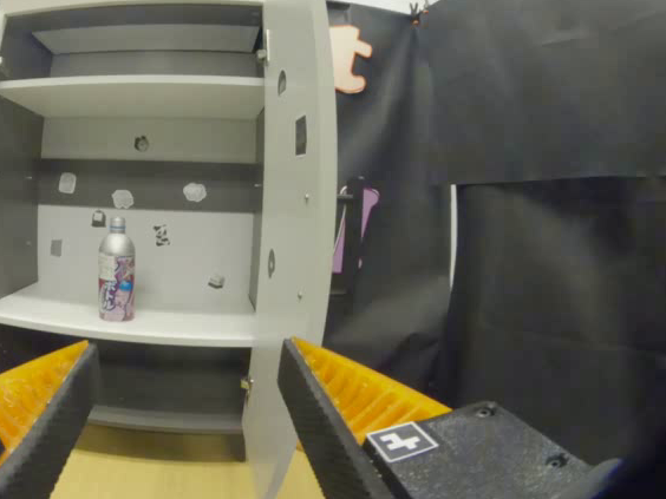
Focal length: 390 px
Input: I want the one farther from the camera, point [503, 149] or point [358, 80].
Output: point [358, 80]
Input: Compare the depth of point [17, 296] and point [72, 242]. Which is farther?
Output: point [72, 242]
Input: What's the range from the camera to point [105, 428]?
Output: roughly 0.632 meters
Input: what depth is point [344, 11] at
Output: roughly 1.070 meters
